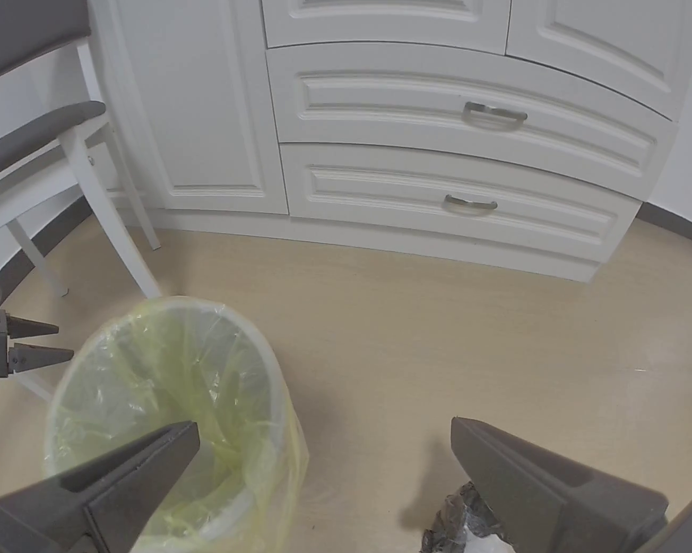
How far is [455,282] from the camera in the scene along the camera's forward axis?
2.004 ft

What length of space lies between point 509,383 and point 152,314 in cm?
54.8

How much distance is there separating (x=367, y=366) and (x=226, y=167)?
20.92 inches

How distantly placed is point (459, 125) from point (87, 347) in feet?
2.022

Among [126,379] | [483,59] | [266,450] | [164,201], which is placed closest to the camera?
[266,450]

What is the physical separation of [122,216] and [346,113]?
83.9cm

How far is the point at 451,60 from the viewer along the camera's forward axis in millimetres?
365

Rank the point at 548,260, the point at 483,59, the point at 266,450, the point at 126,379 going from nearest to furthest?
1. the point at 266,450
2. the point at 126,379
3. the point at 483,59
4. the point at 548,260

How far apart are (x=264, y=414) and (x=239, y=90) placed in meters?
0.557

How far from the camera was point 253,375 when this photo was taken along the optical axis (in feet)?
0.708

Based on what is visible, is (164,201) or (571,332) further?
(164,201)

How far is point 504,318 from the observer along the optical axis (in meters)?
0.538

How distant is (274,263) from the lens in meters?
0.654

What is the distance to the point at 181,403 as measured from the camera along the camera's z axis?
28.2 centimetres

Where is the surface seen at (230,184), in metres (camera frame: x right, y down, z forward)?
(-0.278, -0.227, 0.616)

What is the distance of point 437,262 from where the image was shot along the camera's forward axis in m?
0.659

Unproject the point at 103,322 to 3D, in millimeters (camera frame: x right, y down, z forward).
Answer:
(-577, 105, 503)

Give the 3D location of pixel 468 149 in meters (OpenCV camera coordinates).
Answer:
(0.226, -0.231, 0.463)

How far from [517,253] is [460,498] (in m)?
0.546

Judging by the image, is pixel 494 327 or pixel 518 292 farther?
pixel 518 292

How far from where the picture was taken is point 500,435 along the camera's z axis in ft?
0.242

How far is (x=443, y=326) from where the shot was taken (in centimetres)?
52.3
